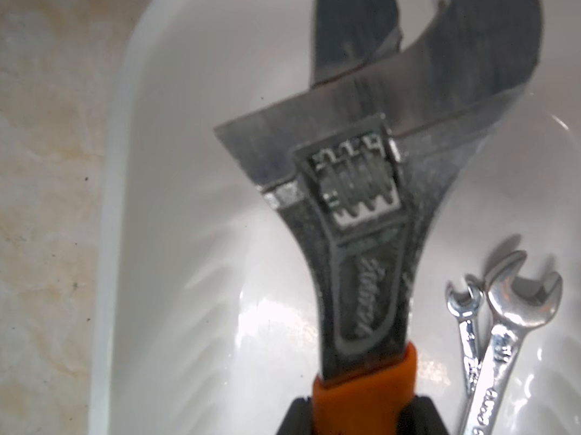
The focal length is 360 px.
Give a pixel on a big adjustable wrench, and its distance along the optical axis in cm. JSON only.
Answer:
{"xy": [380, 119], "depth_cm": 6.3}

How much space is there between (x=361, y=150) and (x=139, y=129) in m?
0.05

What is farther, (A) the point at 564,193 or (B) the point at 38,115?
(B) the point at 38,115

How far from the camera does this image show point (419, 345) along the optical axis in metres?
0.15

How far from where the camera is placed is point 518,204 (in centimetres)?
13.0

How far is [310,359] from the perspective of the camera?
0.16 meters

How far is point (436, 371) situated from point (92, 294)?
152mm

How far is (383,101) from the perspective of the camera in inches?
2.46

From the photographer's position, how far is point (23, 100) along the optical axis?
0.528ft

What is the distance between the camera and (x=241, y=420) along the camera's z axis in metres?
0.17

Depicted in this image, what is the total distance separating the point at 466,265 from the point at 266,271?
82 mm

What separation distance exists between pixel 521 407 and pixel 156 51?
17.8 centimetres

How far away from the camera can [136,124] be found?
0.09 m

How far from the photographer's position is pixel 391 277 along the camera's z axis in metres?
0.07

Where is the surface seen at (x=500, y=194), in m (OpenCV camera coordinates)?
(0.081, -0.008, 0.130)

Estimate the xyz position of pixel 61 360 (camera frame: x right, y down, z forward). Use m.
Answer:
(-0.101, 0.060, 0.182)

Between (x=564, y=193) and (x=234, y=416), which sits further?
(x=234, y=416)

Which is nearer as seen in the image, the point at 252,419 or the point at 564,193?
the point at 564,193
